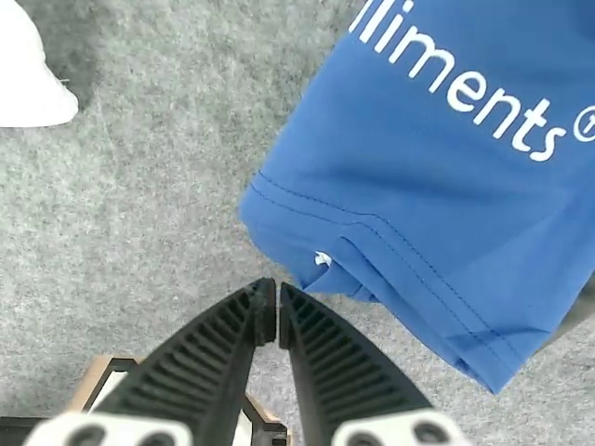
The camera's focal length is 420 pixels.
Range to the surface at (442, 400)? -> 11.1 inches.
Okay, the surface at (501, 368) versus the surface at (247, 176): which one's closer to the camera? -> The surface at (501, 368).
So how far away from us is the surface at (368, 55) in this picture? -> 5.6 inches.
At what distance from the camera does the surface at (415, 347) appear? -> 10.4 inches.
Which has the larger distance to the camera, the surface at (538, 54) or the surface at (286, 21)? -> The surface at (286, 21).
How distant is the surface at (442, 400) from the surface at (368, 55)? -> 9.3 inches.
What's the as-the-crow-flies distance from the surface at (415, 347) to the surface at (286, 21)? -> 7.9 inches.
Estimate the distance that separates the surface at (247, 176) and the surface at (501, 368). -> 5.8 inches.
